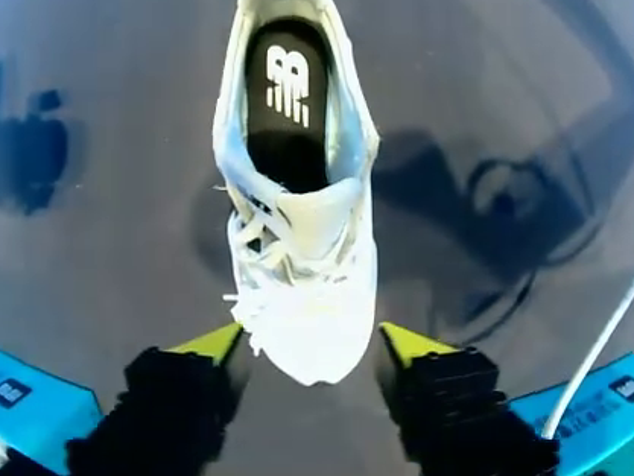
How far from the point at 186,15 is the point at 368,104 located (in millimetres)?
191

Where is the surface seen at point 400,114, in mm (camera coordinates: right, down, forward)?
(70, -101, 246)

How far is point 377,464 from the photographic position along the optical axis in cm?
30.3

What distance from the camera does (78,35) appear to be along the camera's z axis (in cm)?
22.5

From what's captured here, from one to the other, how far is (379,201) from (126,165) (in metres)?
0.226

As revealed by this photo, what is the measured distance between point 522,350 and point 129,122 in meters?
0.456

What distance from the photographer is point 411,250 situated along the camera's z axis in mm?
264

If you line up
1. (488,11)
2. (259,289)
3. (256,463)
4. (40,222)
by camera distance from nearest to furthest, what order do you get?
(259,289), (488,11), (40,222), (256,463)

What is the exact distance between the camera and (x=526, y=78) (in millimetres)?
239

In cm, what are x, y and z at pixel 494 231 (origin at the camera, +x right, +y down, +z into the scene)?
(16.2, -0.2, 26.3)

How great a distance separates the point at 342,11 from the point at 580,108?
277mm

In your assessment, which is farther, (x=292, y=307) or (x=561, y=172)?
(x=561, y=172)

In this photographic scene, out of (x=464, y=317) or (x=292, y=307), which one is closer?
(x=292, y=307)

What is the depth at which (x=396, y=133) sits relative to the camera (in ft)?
0.815

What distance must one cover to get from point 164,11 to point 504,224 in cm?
38.1

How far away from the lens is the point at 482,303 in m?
0.273

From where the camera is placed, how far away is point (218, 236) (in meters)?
0.260

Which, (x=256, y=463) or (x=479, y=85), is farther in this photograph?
(x=256, y=463)

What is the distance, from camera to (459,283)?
0.883ft

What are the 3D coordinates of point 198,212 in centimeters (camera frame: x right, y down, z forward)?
(-10.0, -2.0, 25.7)

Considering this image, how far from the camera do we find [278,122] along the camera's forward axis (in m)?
0.209

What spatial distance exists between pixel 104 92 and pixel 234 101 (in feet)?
0.609

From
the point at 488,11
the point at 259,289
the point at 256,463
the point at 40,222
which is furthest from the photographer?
the point at 256,463
